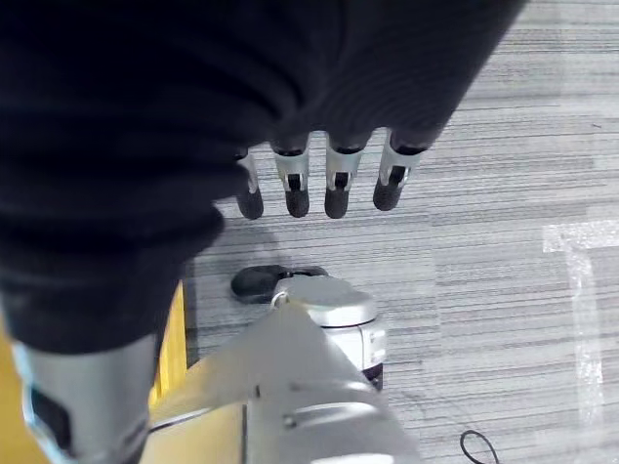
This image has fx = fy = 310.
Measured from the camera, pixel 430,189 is 62.7 cm away.
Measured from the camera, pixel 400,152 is 14.2 cm away.
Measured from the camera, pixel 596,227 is 66.2 cm away.
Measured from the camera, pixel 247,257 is 57.2 cm away.
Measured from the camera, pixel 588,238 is 65.6 cm away.
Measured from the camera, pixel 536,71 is 69.0 cm away.
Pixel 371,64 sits 7.2 cm from the camera.
